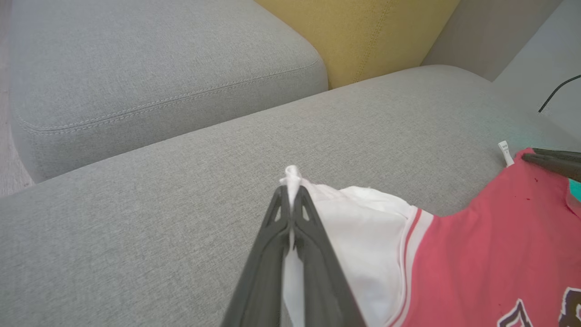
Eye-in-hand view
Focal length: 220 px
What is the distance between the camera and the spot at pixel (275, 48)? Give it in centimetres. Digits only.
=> 43.5
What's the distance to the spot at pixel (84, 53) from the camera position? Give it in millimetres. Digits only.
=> 320
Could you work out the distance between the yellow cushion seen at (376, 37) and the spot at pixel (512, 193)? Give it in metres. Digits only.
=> 0.385
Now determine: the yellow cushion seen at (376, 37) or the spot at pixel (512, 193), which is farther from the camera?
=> yellow cushion seen at (376, 37)
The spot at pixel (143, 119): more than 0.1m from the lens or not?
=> Yep
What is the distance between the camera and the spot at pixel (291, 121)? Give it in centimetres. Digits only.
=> 28.0
